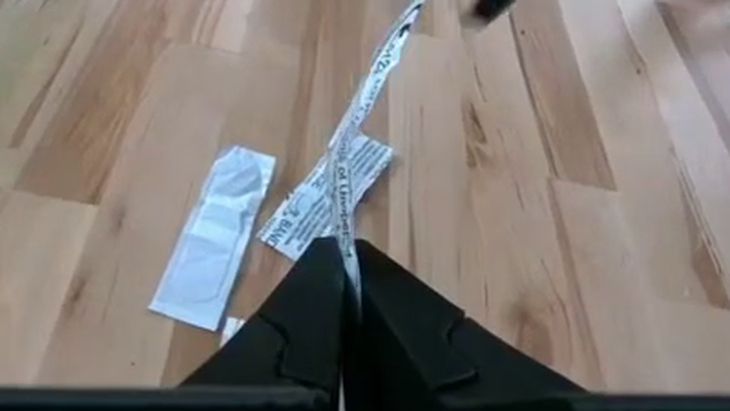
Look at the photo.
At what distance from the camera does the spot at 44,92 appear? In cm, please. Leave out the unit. 27.2
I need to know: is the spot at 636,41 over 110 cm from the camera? No
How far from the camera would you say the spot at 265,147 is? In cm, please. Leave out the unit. 29.4
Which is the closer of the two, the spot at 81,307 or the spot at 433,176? spot at 81,307
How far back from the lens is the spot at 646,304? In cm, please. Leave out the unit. 30.5
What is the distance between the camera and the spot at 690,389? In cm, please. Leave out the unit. 28.4
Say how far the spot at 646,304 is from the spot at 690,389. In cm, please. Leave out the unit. 4.1
